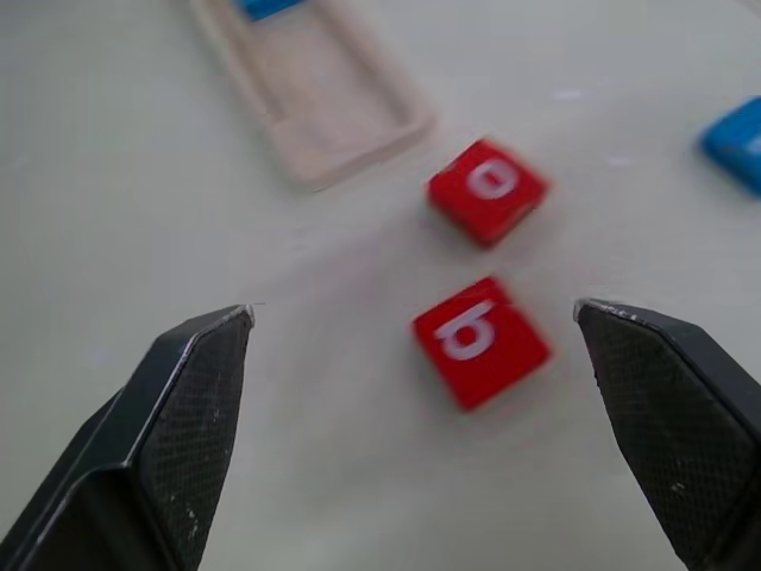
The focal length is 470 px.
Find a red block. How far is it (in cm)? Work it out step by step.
Pixel: (479, 339)
Edge pixels: (454, 297), (510, 386)
Apparent size = sqrt((510 - 454)^2 + (386 - 297)^2) = 105 px
Physical size ≈ 3.0 cm
Depth = focal length * physical size / apparent size = 470 * 3.0 / 105 = 13.4 cm
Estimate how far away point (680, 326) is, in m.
0.075
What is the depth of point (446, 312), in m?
0.140
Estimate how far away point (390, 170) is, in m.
0.171
